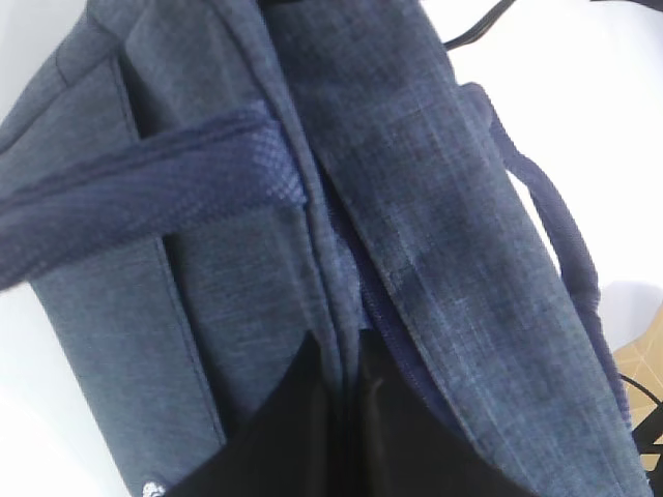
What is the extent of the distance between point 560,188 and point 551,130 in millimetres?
45

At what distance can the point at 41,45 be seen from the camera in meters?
0.232

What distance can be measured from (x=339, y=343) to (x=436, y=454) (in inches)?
1.23

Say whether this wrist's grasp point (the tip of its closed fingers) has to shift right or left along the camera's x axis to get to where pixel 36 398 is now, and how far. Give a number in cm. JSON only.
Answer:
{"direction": "left", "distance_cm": 13.3}

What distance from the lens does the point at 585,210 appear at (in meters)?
0.405

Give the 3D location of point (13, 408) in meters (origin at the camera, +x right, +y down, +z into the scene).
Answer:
(-0.139, 0.077, 0.224)

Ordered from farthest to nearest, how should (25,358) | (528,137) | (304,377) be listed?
(528,137), (25,358), (304,377)

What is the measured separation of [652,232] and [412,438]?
0.457 meters

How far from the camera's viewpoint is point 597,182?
411 millimetres

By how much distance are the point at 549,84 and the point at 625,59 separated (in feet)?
0.322

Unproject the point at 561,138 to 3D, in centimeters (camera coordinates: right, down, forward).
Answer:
(17.7, -7.2, 39.4)

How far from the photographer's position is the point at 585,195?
0.405 m

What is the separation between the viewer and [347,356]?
0.099 meters

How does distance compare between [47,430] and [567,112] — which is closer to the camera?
[47,430]

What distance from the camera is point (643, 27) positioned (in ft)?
1.464

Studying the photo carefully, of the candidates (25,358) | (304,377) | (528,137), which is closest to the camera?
(304,377)

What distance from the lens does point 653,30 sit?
45.2cm

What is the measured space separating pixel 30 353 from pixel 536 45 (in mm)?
379

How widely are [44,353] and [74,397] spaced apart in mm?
24

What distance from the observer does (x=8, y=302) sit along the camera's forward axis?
22.5 centimetres

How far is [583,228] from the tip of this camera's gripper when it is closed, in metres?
0.345

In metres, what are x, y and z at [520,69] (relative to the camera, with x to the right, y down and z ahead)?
(0.138, -0.119, 0.376)

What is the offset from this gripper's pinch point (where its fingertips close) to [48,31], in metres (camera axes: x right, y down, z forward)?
(-0.131, -0.123, 0.113)

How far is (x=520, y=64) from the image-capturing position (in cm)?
37.6

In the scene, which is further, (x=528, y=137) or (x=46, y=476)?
(x=528, y=137)

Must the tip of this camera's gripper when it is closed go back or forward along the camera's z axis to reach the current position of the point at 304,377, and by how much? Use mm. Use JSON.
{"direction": "back", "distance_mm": 29}
